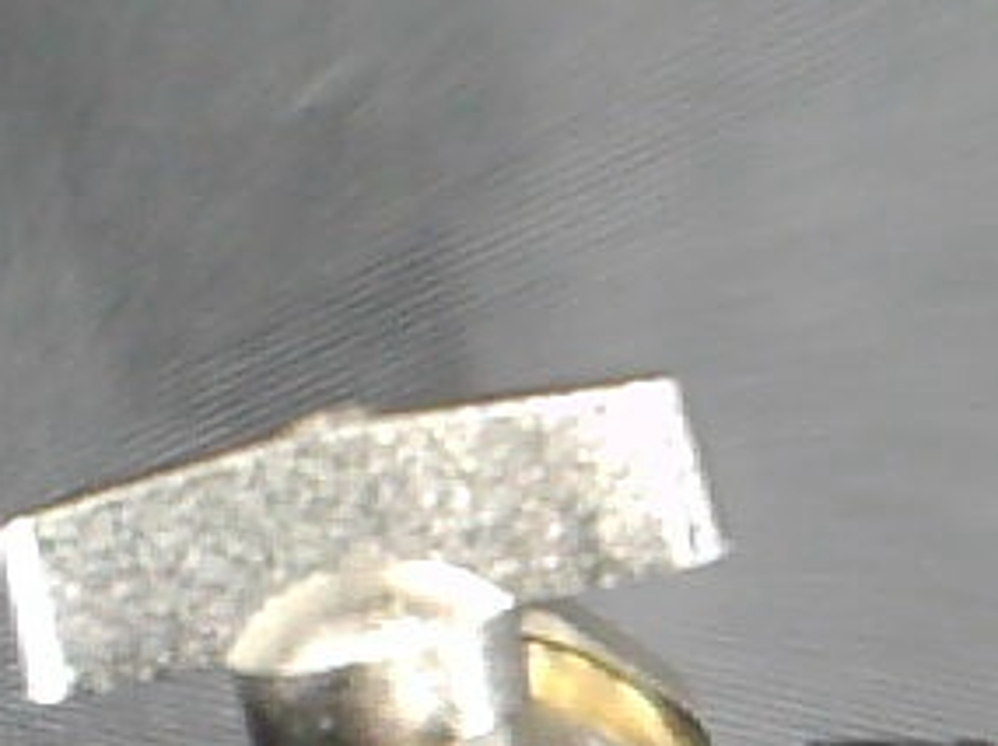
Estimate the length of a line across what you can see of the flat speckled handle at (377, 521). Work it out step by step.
True size: about 4.7 cm
Endpoints: (12, 608), (696, 446)
Size in pixels = sqrt((696 - 12)^2 + (608 - 446)^2) = 703 px
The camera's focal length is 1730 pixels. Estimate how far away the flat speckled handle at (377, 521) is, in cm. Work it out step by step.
Distance from the camera = focal length * true size / size in pixels = 1730 * 4.7 / 703 = 11.6 cm
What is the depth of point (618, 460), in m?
0.111
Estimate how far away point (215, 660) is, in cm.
11.1
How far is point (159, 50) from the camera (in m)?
0.195
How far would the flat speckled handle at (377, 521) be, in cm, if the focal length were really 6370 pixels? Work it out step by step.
Distance from the camera = focal length * true size / size in pixels = 6370 * 4.7 / 703 = 42.6 cm
